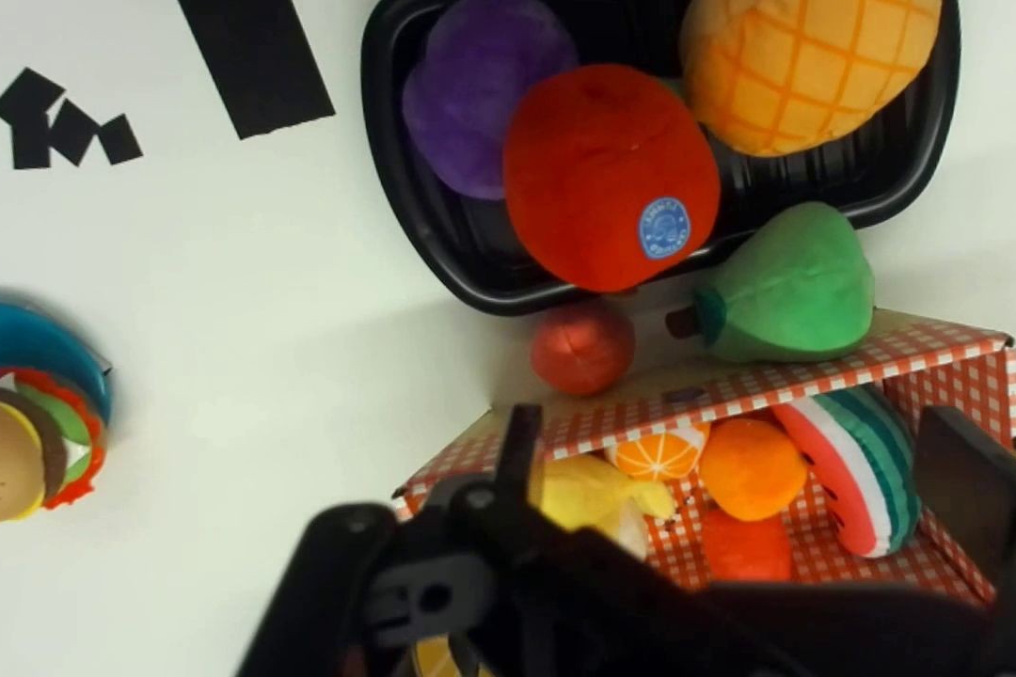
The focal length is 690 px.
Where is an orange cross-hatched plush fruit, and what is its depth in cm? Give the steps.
Position in the image: (810, 70)
Edges: (683, 78), (913, 78)
Apparent size = 913 − 683 = 230 px
Physical size ≈ 8.2 cm
Distance = focal length × physical size ÷ apparent size = 690 × 8.2 ÷ 230 = 24.6 cm
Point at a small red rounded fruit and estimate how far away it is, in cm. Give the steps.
Position in the image: (582, 348)
Edges: (529, 361), (635, 338)
Apparent size = √((635 − 529)² + (361 − 338)²) = 108 px
Physical size ≈ 5.3 cm
Distance = focal length × physical size ÷ apparent size = 690 × 5.3 ÷ 108 = 33.9 cm
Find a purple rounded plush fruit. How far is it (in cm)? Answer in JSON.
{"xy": [480, 104], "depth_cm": 26.4}
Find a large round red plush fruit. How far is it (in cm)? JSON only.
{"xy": [598, 180], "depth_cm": 22.2}
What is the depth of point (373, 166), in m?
0.34
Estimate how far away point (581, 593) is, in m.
0.09
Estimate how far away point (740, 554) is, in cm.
37.1
